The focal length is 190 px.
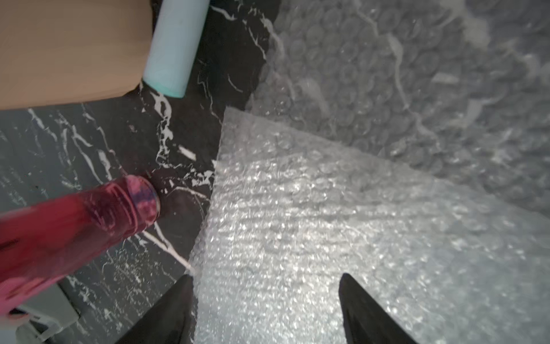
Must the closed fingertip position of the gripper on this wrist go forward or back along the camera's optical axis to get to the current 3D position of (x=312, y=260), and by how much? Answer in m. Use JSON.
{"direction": "forward", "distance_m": 0.055}

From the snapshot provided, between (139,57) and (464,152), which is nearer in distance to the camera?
(464,152)

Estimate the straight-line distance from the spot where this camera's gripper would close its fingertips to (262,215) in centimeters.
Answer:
6.4

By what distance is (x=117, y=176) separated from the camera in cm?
21.1

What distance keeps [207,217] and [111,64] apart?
0.13 m

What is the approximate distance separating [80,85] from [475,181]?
0.24 meters

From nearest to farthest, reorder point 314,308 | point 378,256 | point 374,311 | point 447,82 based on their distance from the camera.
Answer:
point 374,311
point 447,82
point 378,256
point 314,308

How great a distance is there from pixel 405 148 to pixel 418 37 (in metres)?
0.05

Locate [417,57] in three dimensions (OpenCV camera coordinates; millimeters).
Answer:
(77, -56, 98)

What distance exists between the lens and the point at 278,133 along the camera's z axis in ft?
0.44

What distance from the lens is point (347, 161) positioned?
0.12 m

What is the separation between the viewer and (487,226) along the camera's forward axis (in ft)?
0.35

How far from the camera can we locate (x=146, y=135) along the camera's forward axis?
18.0cm

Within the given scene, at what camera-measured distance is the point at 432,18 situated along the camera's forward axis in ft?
0.30

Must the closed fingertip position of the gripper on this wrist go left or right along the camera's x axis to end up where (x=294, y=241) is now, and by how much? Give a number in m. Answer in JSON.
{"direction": "right", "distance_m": 0.021}

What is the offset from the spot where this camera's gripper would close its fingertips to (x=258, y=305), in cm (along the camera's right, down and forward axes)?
(-0.9, 6.6, 8.8)

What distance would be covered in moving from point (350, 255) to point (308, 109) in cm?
10.0

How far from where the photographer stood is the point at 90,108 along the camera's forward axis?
19.8cm

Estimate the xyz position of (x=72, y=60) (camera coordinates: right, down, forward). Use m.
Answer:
(-0.110, -0.060, 0.108)

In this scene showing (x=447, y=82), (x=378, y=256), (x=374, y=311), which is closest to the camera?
(x=374, y=311)

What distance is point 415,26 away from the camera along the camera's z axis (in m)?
0.10

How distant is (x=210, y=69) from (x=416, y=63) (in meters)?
0.13

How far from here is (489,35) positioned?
8.8 centimetres

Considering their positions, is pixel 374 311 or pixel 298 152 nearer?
pixel 374 311

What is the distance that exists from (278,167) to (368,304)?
0.09 m

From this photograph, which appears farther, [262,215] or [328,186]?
[262,215]

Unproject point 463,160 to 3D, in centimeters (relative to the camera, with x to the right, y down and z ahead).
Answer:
(10.5, -0.7, 10.2)
